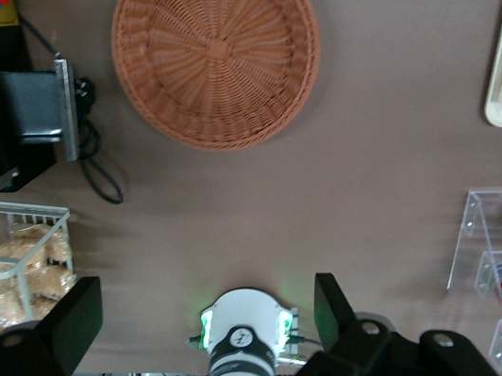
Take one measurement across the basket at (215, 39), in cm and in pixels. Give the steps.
Physical span ≈ 29.3 cm
Opposite edges: (112, 42), (318, 42)
Apparent span = 318 − 112 = 206 px
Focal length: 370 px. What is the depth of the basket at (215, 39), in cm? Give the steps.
Distance = focal length × physical span ÷ apparent span = 370 × 29.3 ÷ 206 = 52.6 cm
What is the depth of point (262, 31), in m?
0.543
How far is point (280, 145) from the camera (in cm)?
62.0
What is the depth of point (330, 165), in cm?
63.0
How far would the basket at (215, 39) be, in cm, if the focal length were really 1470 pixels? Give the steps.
Distance = focal length × physical span ÷ apparent span = 1470 × 29.3 ÷ 206 = 209.1 cm
